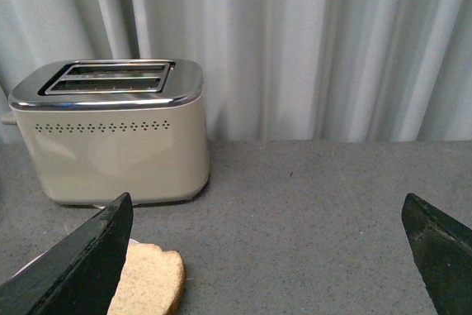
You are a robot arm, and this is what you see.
fingertips to the toaster = 35.4 centimetres
the bread depth along approach from the fingertips = 13.1 centimetres
the bread vertical misalignment, end effector frame = 25.2 centimetres down
sideways move to the bread = 9.8 centimetres left
